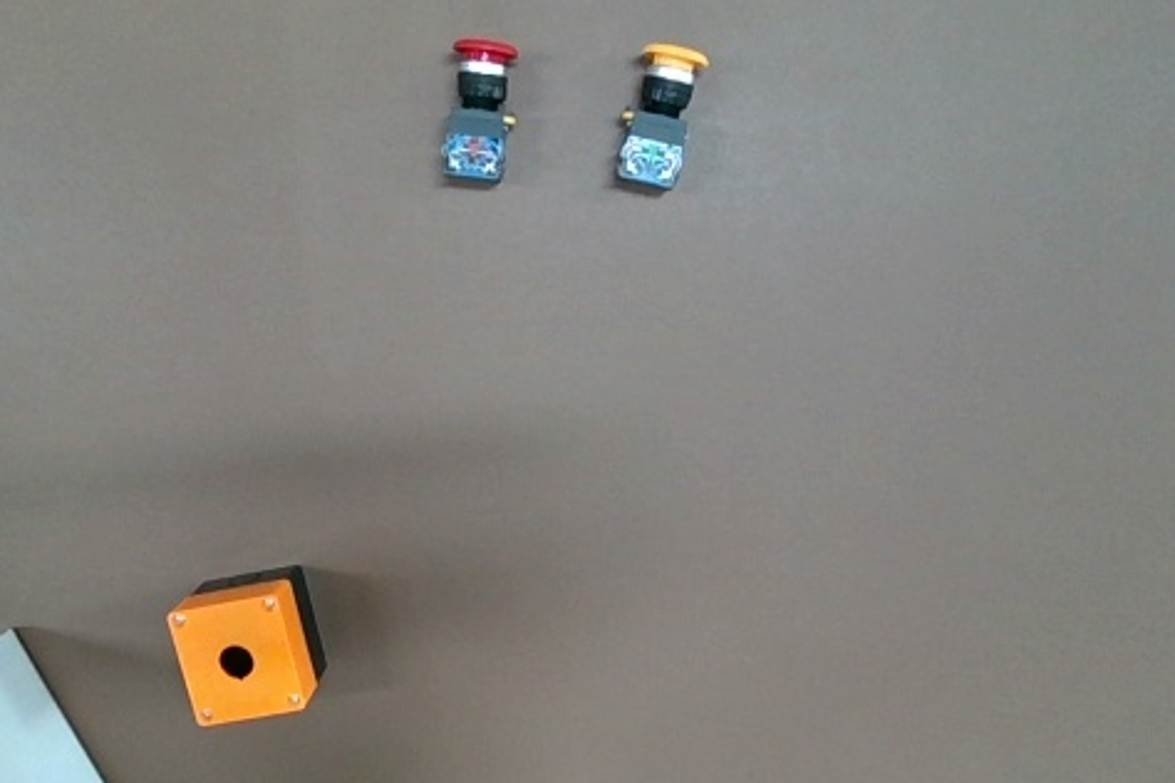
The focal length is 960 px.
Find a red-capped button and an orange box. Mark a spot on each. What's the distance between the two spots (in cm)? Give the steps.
Red-capped button: pixel (472, 48), depth ≈ 54.8 cm
Orange box: pixel (246, 643), depth ≈ 59.2 cm
Difference in the image plane ≈ 37.6 cm
Depth difference = 59.2 - 54.8 = 4.4 cm
Total distance = √(difference in the image plane² + depth difference²) = √(37.6² + 4.4²) = 37.9 cm
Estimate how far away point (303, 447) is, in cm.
62.9
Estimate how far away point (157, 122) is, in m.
0.588
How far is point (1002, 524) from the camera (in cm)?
62.2
